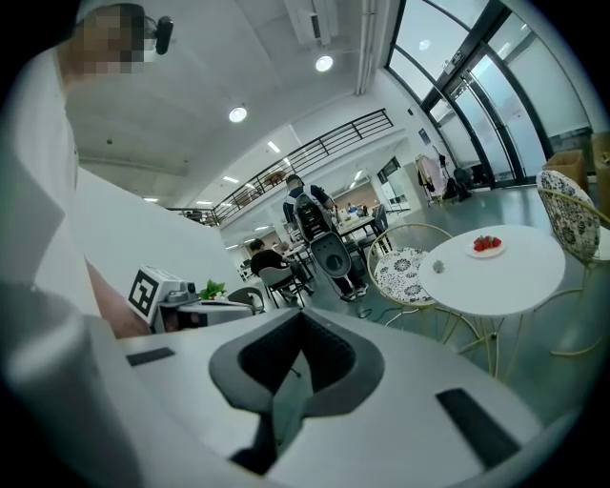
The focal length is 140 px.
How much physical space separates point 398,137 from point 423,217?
277.2 centimetres

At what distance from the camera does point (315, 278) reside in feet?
10.147

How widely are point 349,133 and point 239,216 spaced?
4.904 meters

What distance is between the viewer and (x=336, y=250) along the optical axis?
4.703 ft

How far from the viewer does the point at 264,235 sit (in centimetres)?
571.4

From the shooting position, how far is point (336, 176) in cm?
479.9

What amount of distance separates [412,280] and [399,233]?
123.20 inches

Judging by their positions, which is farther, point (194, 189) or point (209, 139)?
point (194, 189)

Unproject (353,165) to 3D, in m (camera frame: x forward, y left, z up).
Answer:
(4.496, -1.701, 2.600)

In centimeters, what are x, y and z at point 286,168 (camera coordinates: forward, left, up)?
(470.2, 59.9, 253.4)

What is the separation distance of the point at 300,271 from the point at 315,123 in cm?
498.0

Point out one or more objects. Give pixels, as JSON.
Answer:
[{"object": "table", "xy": [510, 281]}, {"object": "strawberries", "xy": [486, 243]}]

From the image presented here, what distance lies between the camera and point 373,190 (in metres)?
5.171

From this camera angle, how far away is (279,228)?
16.180 feet

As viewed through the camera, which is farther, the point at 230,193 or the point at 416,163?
the point at 230,193

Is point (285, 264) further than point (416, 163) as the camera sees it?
No

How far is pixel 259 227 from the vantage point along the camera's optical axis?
5610mm

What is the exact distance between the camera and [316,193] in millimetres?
1501
